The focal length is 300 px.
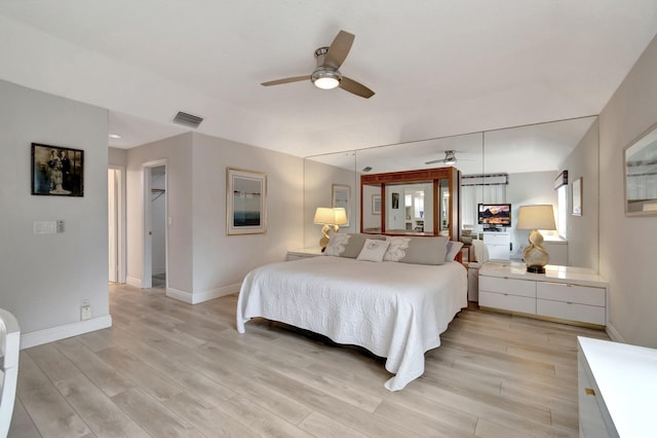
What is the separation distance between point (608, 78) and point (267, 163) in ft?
14.5

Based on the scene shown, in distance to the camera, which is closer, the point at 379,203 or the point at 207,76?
the point at 207,76

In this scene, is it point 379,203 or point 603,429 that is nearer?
point 603,429

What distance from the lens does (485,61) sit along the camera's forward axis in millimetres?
2824

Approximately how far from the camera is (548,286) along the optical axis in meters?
3.30

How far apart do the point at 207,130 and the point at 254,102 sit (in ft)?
2.75

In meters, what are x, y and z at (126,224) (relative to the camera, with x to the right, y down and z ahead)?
(-3.52, 0.10, 5.18)

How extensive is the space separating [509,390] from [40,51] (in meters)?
4.61

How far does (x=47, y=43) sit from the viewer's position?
255cm

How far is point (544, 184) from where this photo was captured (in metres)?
3.61

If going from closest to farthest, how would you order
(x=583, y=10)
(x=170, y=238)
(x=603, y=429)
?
(x=603, y=429)
(x=583, y=10)
(x=170, y=238)

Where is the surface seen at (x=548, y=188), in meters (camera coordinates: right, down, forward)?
(2.67, -0.37, 3.60)

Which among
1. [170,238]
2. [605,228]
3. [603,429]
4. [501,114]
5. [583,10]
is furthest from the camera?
[170,238]

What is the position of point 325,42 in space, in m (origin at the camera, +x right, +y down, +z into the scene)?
(-0.02, -1.52, 2.56)

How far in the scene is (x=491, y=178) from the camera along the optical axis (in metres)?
3.89

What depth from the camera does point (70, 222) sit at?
120 inches

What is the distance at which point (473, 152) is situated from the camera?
4.04m

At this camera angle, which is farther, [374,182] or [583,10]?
[374,182]

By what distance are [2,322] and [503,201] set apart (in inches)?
174

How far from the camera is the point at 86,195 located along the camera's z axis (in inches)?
124

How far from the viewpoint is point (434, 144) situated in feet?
14.1

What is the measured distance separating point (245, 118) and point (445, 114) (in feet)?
9.18

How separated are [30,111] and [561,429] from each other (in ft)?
15.7
